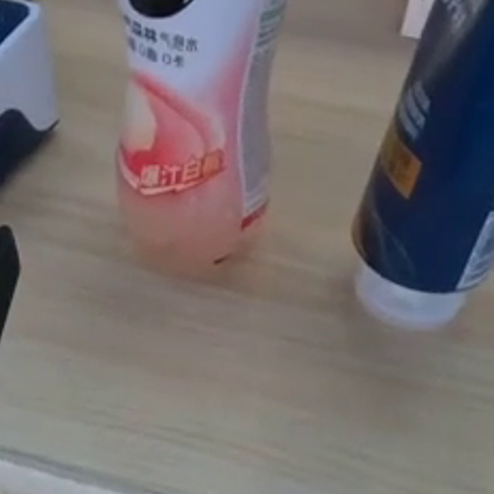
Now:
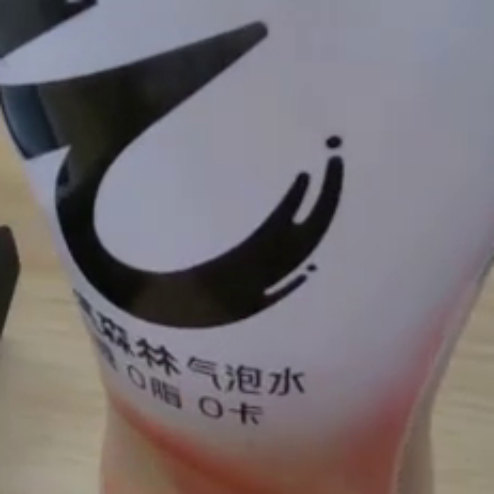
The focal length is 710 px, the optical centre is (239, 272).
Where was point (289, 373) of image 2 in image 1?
[192, 39]
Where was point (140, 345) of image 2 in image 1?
[145, 30]
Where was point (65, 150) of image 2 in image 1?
out of view
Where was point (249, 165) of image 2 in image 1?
out of view
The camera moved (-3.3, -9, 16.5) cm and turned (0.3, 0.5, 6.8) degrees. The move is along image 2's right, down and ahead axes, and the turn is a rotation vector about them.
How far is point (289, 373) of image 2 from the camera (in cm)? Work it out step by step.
In image 1: (192, 39)
Lens distortion: small
With the camera's turn undone = (192, 39) rotated by (-0.3, -0.5, -6.8) degrees = (159, 50)
Shift in y = 50 - 373 = -323 px
Pixels from centre = 50 - 272 = -222 px
Depth = (focal length × move down - pixels from centre × move ahead) / shift = (710 × (-9) - (-222) × 16.5) / (-323) = (-6390 - (-3663)) / (-323) = -2727 / (-323) = 8.4 cm
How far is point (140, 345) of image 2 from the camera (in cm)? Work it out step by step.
In image 1: (145, 30)
Lens distortion: small
With the camera's turn undone = (145, 30) rotated by (-0.3, -0.5, -6.8) degrees = (111, 47)
Shift in y = 47 - 345 = -298 px
Pixels from centre = 47 - 272 = -225 px
Depth = (focal length × move down - pixels from centre × move ahead) / shift = (710 × (-9) - (-225) × 16.5) / (-298) = (-6390 - (-3712.5)) / (-298) = -2677.5 / (-298) = 9.0 cm
